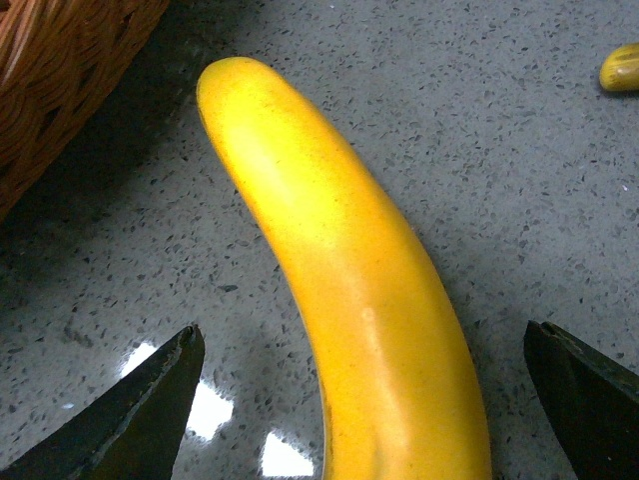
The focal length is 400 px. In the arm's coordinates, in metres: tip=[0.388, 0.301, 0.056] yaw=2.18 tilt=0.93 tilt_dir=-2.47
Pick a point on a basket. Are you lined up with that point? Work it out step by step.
Basket: pixel (67, 50)
Going straight down, the gripper lands at: (351, 334)
Gap right in the image ≈ -0.084 m
Gap up in the image ≈ 0.079 m
Image right, in the arm's axes = (cos(yaw), sin(yaw)) = (cos(2.18), sin(2.18)) = (-0.572, 0.820)
Image up, in the arm's axes = (-sin(yaw), cos(yaw)) = (-0.820, -0.572)
Move = gap right · image right + gap up · image up = -0.084 · (-0.572, 0.820) + 0.079 · (-0.820, -0.572) = (-0.017, -0.114) m
Target = tip + move = (0.388, 0.301) + (-0.017, -0.114) = (0.371, 0.187) m
Distance to move = √((-0.017)² + (-0.114)²) = 0.115 m
Lined up (within 0.02 m)? 0.115 ≥ 0.02, so no
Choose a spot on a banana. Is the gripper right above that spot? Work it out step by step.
Banana: pixel (620, 69)
Going straight down, the gripper lands at: (351, 334)
Gap right in the image ≈ 0.100 m
Gap up in the image ≈ 0.100 m
Image right, in the arm's axes = (cos(yaw), sin(yaw)) = (cos(2.18), sin(2.18)) = (-0.572, 0.820)
Image up, in the arm's axes = (-sin(yaw), cos(yaw)) = (-0.820, -0.572)
Move = gap right · image right + gap up · image up = 0.100 · (-0.572, 0.820) + 0.100 · (-0.820, -0.572) = (-0.139, 0.025) m
Target = tip + move = (0.388, 0.301) + (-0.139, 0.025) = (0.249, 0.326) m
Distance to move = √((-0.139)² + 0.025²) = 0.141 m
Lined up (within 0.02 m)? 0.141 ≥ 0.02, so no
